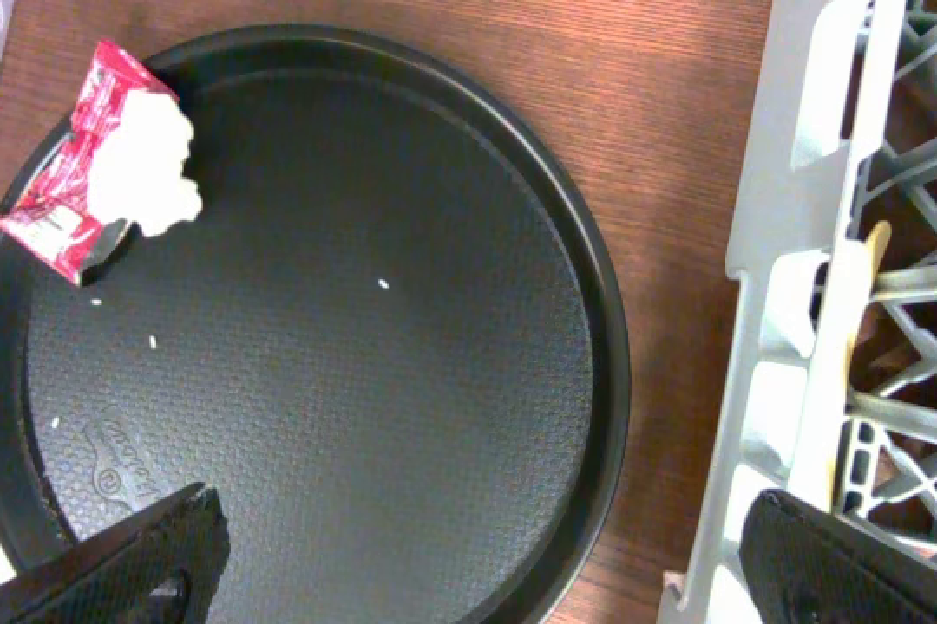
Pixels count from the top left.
* **three-part TCP move to the white tissue scrap at column 139, row 191:** Left by 7.0 in, up by 0.3 in and forward by 8.3 in
* **the red wrapper at column 51, row 224 lateral side relative to the gripper:** Left
* **L/R of the shallow black tray at column 379, row 382 w.r.t. gripper:** Left
* **the red wrapper at column 51, row 224 z-depth:** 11.9 in
* **the shallow black tray at column 379, row 382 forward offset from fingertips along the tool axis:** 7.1 in
